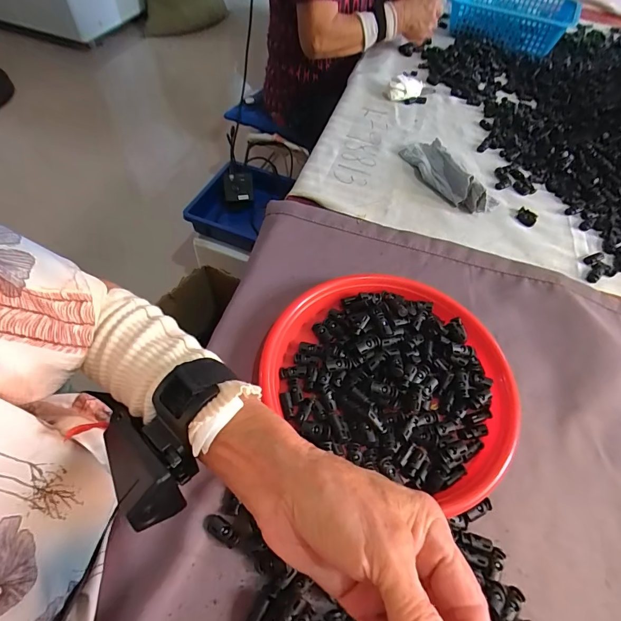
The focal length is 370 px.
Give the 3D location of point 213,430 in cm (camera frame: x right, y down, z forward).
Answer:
(-5.6, 6.9, 21.3)

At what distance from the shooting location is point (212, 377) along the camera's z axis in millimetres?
230

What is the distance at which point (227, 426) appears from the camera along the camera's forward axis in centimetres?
21.3

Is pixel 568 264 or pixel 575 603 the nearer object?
pixel 575 603

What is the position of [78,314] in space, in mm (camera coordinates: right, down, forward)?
(-156, 3, 249)

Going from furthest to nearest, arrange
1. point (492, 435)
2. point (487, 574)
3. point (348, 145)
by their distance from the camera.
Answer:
point (348, 145)
point (492, 435)
point (487, 574)

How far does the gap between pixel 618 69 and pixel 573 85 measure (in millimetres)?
82

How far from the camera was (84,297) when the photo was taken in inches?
9.83

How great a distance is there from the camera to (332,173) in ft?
1.952

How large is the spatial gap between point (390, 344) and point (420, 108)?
56.2 centimetres

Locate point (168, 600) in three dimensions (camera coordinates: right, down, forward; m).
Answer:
(-0.110, 0.224, 0.286)

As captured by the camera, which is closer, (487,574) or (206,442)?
(206,442)

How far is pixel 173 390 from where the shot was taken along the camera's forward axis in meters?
0.222

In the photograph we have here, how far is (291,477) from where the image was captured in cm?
18.2

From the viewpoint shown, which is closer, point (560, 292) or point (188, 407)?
point (188, 407)

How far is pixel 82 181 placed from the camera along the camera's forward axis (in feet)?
5.376

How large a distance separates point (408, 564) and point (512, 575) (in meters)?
0.232

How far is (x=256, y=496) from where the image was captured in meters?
0.192

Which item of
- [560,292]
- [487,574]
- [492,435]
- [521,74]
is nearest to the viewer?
[487,574]

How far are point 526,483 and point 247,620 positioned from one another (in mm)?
276

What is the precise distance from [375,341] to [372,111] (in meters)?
0.528

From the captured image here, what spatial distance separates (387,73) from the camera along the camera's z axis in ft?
2.693

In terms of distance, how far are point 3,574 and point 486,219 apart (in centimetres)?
63.9
